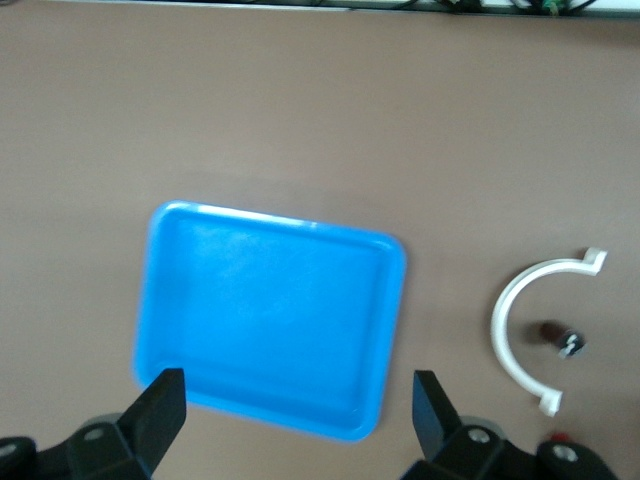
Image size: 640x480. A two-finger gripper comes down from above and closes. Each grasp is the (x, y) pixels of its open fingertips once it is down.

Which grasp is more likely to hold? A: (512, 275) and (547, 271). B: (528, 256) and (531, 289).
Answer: B

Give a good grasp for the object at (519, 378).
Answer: [[484, 306], [511, 314]]

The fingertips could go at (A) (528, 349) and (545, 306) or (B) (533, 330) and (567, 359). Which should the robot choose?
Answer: B

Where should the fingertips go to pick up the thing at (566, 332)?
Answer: [[546, 354], [571, 319]]

